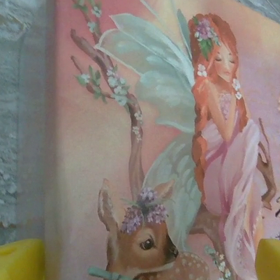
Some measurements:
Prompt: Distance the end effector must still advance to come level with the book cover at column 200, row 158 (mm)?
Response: 29 mm

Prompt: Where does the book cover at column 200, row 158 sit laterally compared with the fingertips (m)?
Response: 0.019 m right

